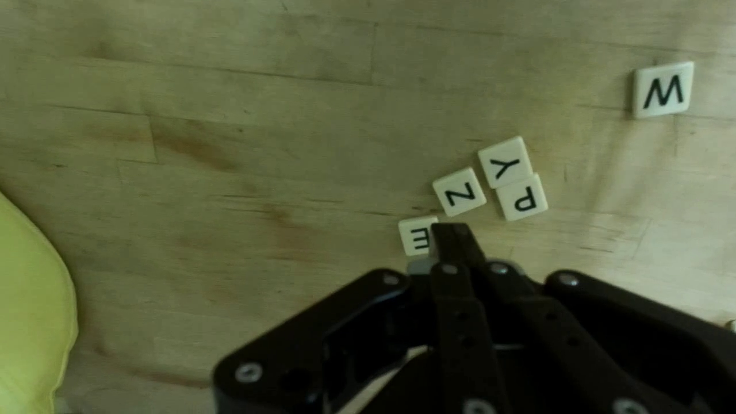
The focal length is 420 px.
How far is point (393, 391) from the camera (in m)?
0.08
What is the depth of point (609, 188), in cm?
18.4
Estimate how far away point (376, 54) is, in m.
0.17
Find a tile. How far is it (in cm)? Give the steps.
Pixel: (458, 190)
Edges: (440, 200), (479, 184)
Span in the image = √((479 − 440)² + (200 − 184)²) = 42 px
Real span ≈ 1.8 cm
Distance from the camera = focal length × real span / span in the image = 420 × 1.8 / 42 = 18.0 cm
